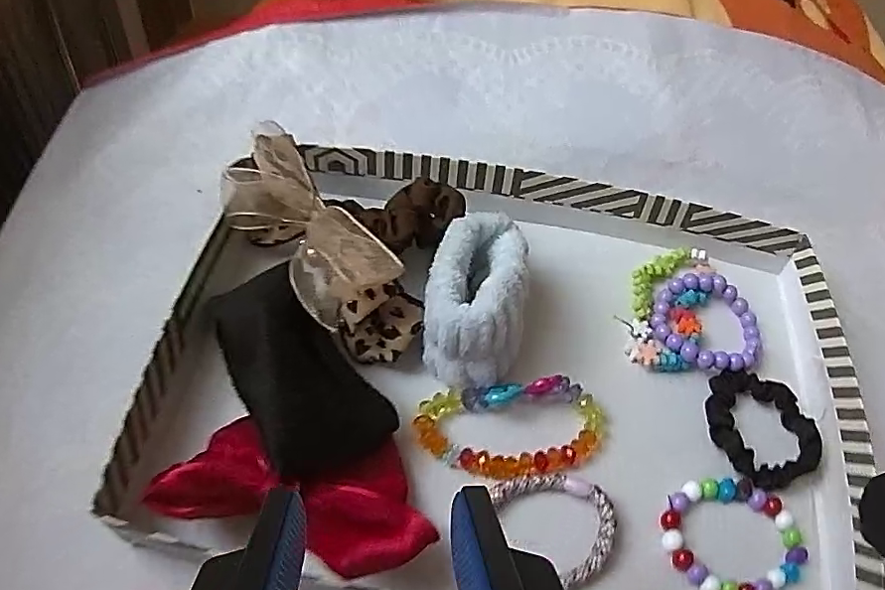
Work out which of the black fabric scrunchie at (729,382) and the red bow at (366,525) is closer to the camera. The red bow.
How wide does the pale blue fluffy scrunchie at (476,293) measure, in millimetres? 44 mm.
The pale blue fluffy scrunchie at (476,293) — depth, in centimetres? 26 cm.
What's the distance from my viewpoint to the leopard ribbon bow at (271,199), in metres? 0.29 m.
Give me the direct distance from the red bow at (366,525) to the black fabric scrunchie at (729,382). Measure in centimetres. 19 cm.
